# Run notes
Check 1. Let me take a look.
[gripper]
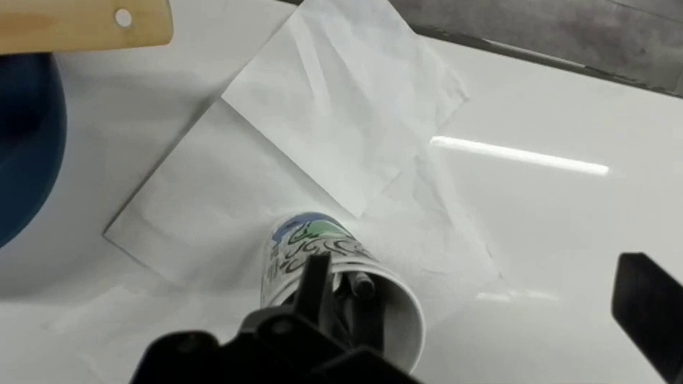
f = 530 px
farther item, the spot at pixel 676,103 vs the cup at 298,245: the spot at pixel 676,103
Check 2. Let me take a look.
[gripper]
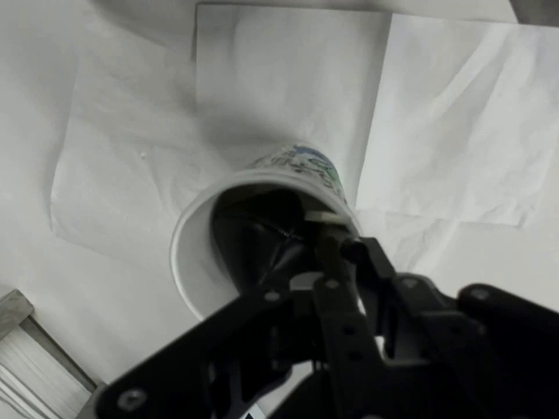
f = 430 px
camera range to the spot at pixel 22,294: 15 inches
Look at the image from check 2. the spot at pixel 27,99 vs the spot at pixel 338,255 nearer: the spot at pixel 338,255
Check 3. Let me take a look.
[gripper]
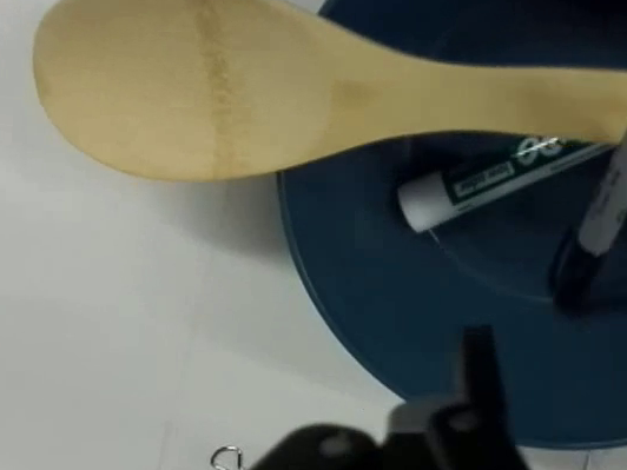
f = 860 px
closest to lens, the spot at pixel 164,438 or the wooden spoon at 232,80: the wooden spoon at 232,80
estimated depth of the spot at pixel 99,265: 15 inches
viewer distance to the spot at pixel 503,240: 13 inches
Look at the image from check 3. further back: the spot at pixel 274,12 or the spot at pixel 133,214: the spot at pixel 133,214
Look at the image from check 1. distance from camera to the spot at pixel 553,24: 53 inches
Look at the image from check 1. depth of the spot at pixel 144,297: 14 inches
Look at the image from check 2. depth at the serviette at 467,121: 11 inches
